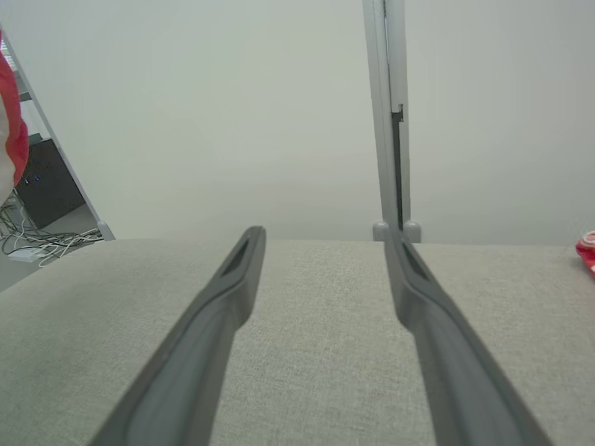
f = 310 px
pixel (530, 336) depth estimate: 9.3 inches.
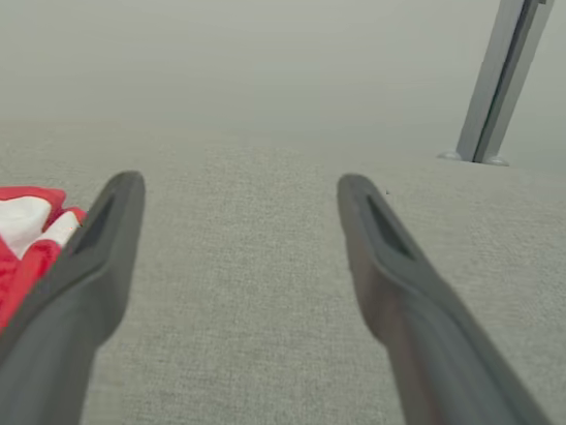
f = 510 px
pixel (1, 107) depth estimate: 31.5 inches.
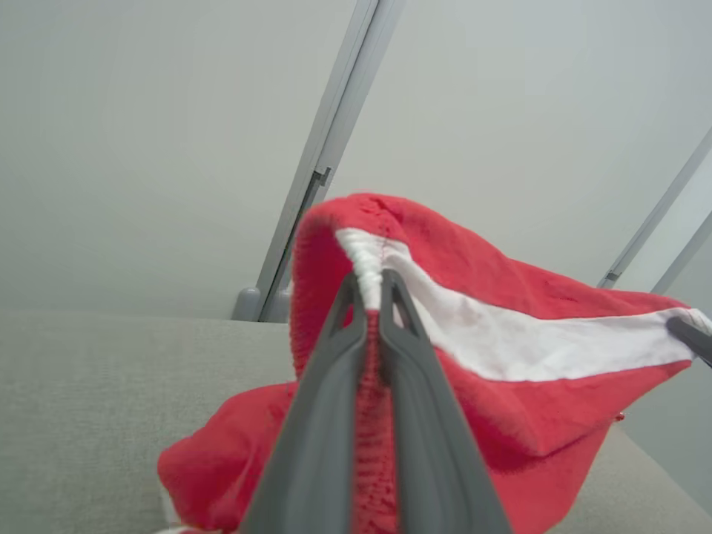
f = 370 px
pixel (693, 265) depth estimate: 40.5 inches.
